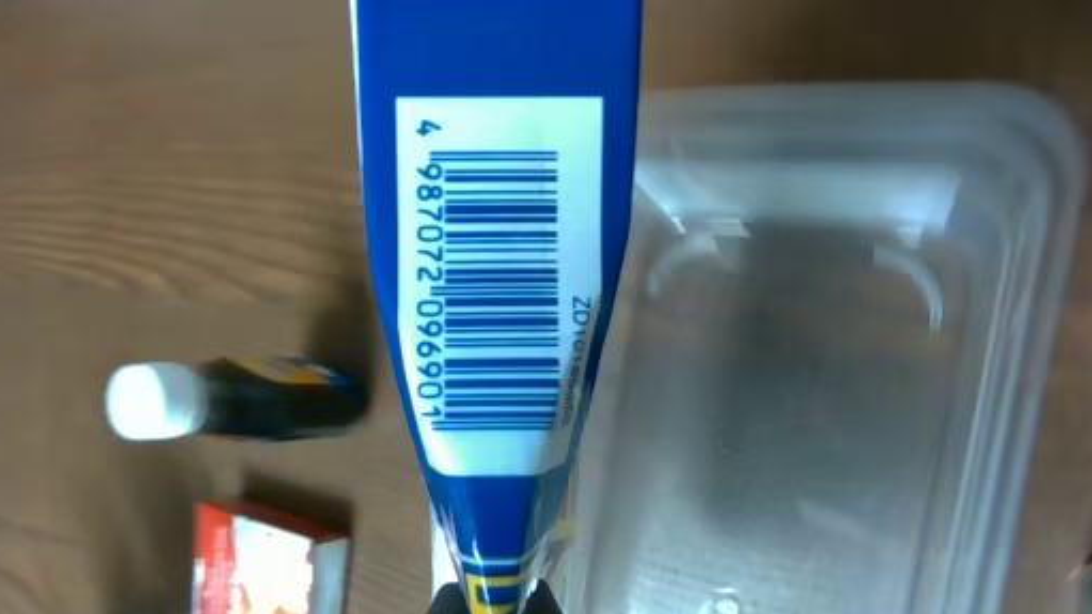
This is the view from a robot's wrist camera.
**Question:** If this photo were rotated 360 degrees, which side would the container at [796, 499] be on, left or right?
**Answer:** right

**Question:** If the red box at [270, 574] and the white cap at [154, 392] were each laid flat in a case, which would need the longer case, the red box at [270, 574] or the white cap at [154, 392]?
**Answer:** the red box

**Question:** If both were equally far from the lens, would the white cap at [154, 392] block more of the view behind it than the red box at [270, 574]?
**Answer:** no

